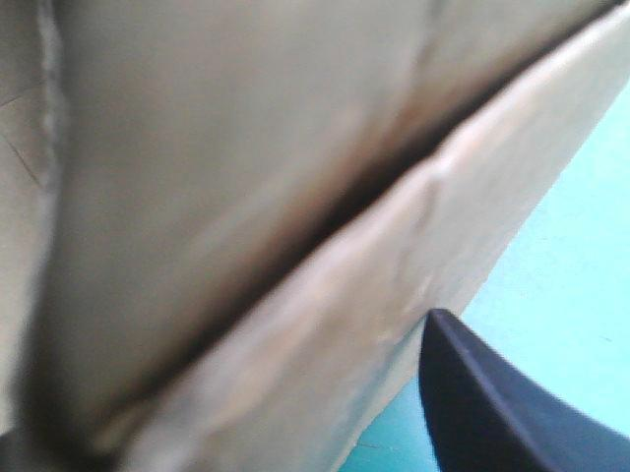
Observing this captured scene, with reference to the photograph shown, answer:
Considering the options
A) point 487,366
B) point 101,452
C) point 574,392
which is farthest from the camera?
point 574,392

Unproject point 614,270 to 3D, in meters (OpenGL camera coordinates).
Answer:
(0.135, -0.026, -0.220)

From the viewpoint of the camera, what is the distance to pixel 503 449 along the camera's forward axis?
0.241ft

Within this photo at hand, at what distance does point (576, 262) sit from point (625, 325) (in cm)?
3.2

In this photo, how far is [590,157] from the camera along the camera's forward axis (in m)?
0.245

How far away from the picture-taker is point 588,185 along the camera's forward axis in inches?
9.39

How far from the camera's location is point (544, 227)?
23.3 cm

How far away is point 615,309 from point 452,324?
0.484 ft

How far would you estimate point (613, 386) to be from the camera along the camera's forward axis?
0.658ft

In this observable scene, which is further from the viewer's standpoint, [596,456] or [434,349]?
[434,349]

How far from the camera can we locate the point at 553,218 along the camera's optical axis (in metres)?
0.234

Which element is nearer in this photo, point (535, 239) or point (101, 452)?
point (101, 452)

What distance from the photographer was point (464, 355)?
0.094 m

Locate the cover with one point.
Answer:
(477, 197)

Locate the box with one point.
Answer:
(247,147)

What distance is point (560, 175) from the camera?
24.3cm

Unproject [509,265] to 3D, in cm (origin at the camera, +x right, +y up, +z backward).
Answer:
(9.1, -2.5, -22.7)

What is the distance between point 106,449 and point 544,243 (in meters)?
0.215
